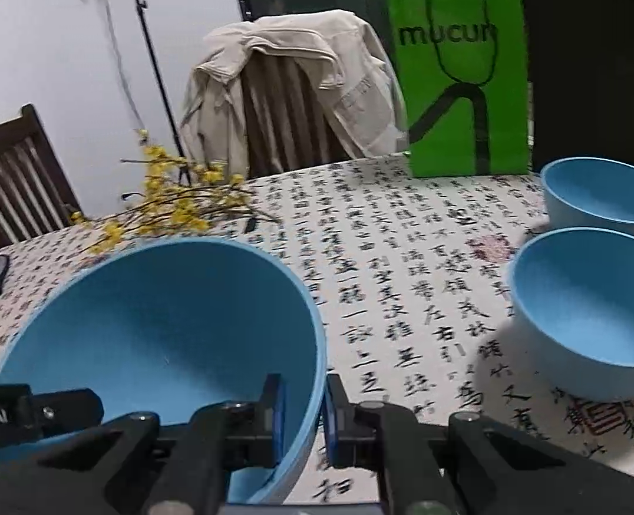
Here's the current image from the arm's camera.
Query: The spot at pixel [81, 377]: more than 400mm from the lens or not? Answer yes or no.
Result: no
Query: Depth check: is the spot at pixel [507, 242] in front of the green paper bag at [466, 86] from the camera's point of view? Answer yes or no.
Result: yes
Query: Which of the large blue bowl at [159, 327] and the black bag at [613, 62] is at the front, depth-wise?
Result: Pretty sure it's the large blue bowl.
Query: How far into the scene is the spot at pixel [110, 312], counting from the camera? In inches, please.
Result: I'd estimate 7.6in.
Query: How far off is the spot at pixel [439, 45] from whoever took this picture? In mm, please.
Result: About 506mm from the camera.
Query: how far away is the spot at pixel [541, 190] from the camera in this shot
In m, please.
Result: Approximately 0.534m.
